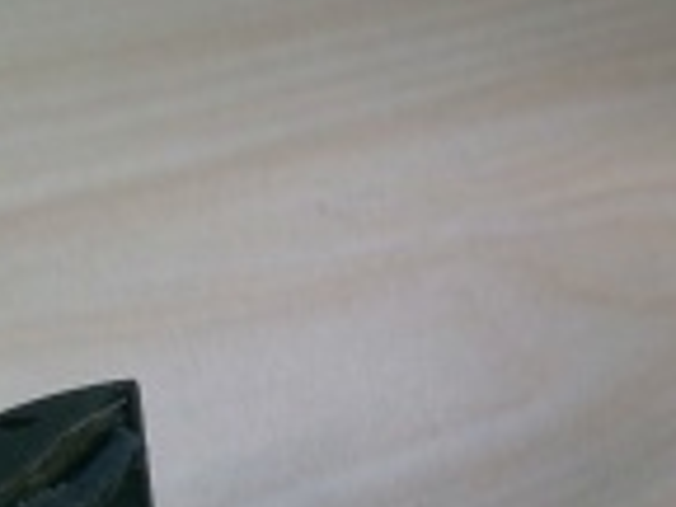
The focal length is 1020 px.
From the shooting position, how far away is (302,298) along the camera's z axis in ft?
0.54

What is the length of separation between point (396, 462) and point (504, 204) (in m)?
0.05

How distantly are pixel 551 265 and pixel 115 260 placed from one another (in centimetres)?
6.8

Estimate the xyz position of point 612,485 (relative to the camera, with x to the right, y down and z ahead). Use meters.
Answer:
(0.040, 0.034, 0.142)

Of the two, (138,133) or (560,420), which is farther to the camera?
(138,133)

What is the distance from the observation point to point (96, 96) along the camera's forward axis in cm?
18.9

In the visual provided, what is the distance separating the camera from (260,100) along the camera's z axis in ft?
0.62

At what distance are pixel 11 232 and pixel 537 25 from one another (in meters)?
0.10

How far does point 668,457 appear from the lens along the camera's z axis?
0.471 ft

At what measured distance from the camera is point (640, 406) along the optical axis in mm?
149

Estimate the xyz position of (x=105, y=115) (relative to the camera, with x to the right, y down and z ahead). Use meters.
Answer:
(-0.037, -0.023, 0.187)

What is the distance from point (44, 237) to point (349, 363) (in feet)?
0.17

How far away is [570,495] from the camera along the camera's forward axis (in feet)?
0.46

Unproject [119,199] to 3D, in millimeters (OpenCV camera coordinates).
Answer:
(-33, -8, 176)

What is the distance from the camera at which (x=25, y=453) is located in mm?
79

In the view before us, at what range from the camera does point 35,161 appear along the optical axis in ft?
0.59

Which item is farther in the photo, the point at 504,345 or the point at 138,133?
the point at 138,133

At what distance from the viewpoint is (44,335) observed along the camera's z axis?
0.16 m

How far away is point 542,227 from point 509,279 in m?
0.01

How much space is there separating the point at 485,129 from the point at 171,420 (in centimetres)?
7.4
